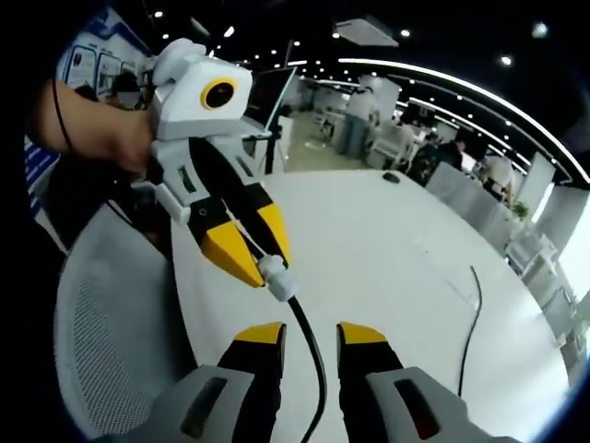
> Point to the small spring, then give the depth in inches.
I'd need a view that shows the small spring, and this one doesn't.
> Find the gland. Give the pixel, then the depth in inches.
(275, 273), 5 in
